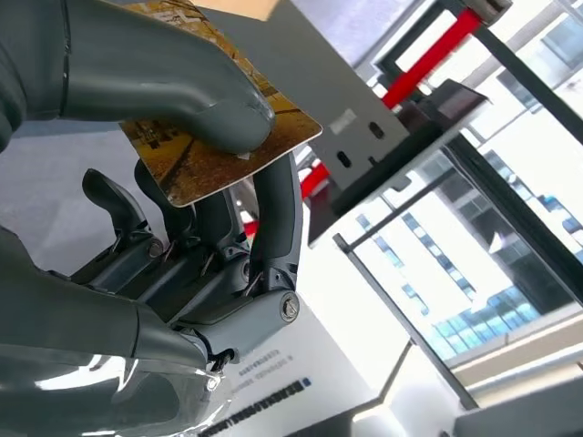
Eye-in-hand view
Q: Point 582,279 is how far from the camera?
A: 124.0 in
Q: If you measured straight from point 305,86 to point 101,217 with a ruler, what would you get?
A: 71.9 in
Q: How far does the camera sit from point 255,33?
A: 42.8 in
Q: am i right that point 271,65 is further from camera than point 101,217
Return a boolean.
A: false
